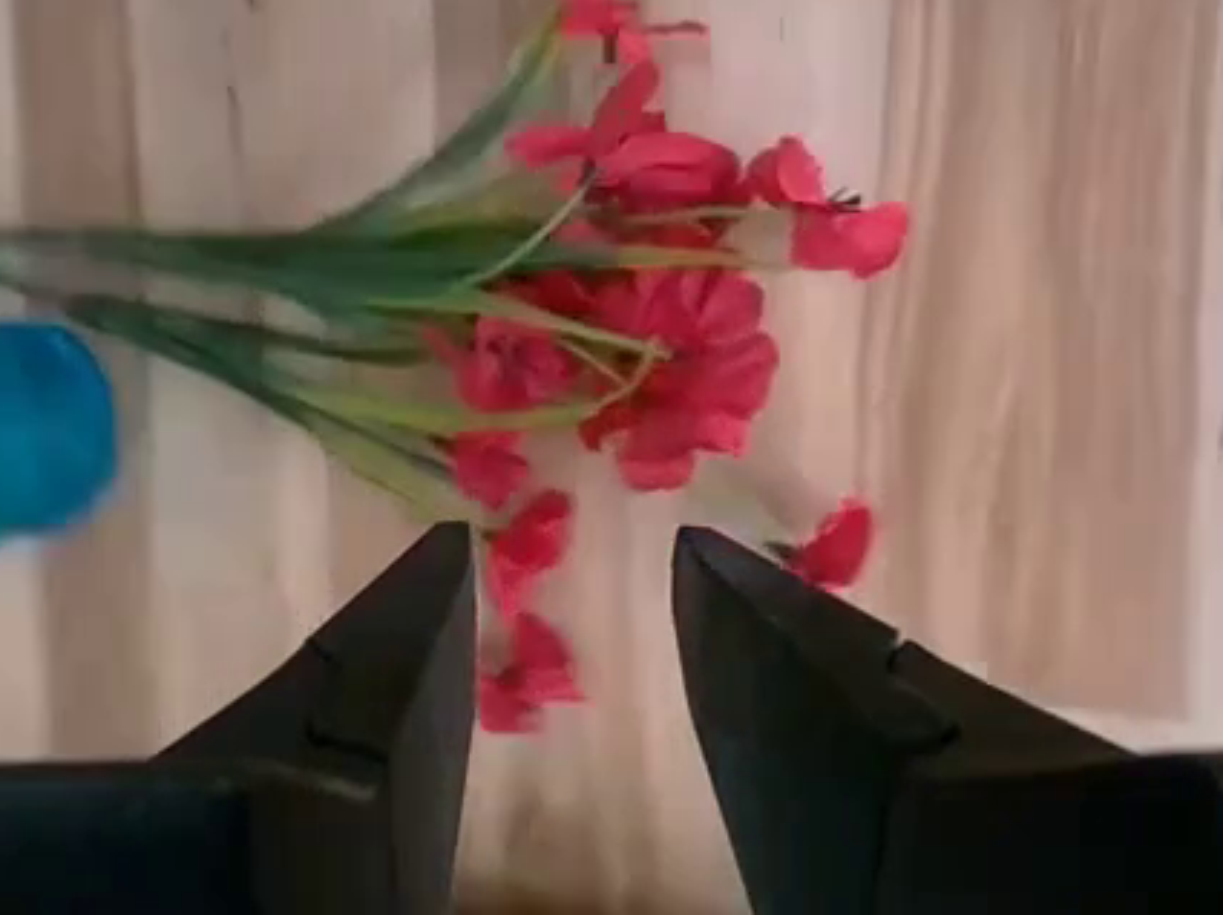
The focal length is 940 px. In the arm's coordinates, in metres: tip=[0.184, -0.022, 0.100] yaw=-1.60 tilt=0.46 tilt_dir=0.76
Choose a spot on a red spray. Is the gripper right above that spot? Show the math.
Red spray: at (640, 343)
Going straight down, the gripper lands at: (696, 466)
Error right in the picture: about -0.012 m
Error up in the picture: about 0.026 m
Picture right, in the arm's axes = (cos(yaw), sin(yaw)) = (cos(-1.60), sin(-1.60)) = (-0.029, -1.000)
Picture up, in the arm's axes = (-sin(yaw), cos(yaw)) = (1.000, -0.029)
Move = error right * picture right + error up * picture up = -0.012 * (-0.029, -1.000) + 0.026 * (1.000, -0.029) = (0.026, 0.011) m
Goal = tip + move = (0.184, -0.022) + (0.026, 0.011) = (0.210, -0.011) m
Length of the move = sqrt(0.026^2 + 0.011^2) = 0.028 m
Lined up (within 0.02 m)? 0.028 >= 0.02, so no
